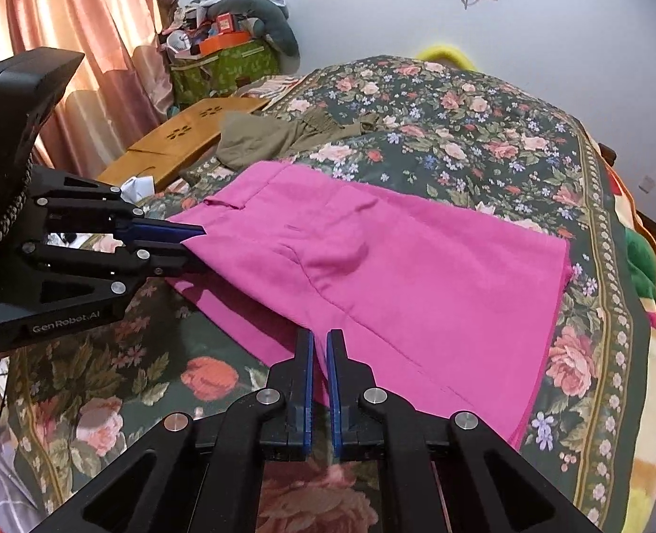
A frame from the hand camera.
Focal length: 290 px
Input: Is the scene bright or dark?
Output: Fairly bright, with daylight
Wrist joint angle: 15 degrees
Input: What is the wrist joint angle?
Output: 15 degrees
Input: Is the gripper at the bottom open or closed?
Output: Nearly closed
Input: How far is the pants at 395,276 from where the picture was taken (cm)? No need to be exact.
Output: 21
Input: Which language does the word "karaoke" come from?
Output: Japanese
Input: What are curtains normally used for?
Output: They cover windows to block light and give privacy.
Input: Estimate depth: the wooden lap table at 182,139. Give it in cm. No need to be exact.
Output: 67
